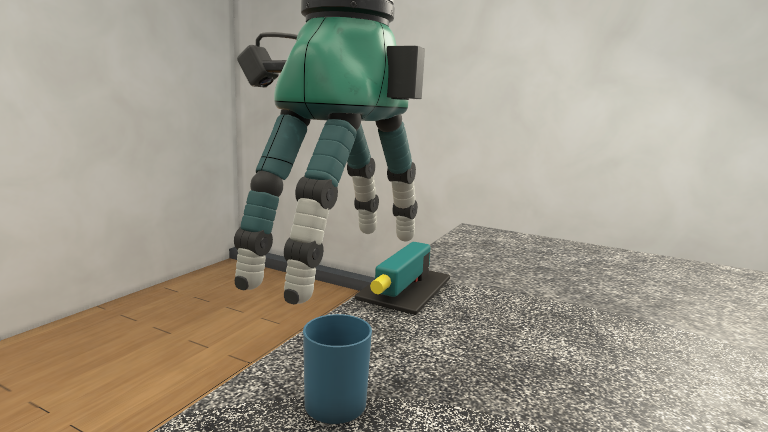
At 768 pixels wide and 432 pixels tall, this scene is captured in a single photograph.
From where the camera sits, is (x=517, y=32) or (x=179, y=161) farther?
(x=179, y=161)

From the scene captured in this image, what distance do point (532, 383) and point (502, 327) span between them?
0.583ft

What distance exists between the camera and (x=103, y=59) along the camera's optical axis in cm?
237.0

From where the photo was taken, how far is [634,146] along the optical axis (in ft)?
7.145

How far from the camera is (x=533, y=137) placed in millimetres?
2376

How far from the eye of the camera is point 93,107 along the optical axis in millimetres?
2361

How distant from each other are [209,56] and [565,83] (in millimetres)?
2204

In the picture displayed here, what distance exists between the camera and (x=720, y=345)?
826mm

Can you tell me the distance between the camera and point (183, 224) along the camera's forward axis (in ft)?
9.790

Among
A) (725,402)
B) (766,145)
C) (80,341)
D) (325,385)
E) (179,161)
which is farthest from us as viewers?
(179,161)

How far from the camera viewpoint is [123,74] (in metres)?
2.477

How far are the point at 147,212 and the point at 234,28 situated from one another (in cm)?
138.4

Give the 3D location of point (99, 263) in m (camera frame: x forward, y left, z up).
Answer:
(2.514, 1.579, -0.264)

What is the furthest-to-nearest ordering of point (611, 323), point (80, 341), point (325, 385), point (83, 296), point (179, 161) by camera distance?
point (179, 161), point (83, 296), point (80, 341), point (611, 323), point (325, 385)

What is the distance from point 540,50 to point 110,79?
88.81 inches

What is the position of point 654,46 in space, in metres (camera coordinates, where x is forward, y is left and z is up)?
(2.068, -1.235, 0.774)

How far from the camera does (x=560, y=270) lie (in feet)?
3.882

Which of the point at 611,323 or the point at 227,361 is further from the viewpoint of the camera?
the point at 227,361

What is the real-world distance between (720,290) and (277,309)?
2108mm

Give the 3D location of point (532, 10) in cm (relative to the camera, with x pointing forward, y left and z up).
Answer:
(226.6, -74.3, 102.8)

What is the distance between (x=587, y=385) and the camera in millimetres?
681

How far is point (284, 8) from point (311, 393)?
9.385 ft
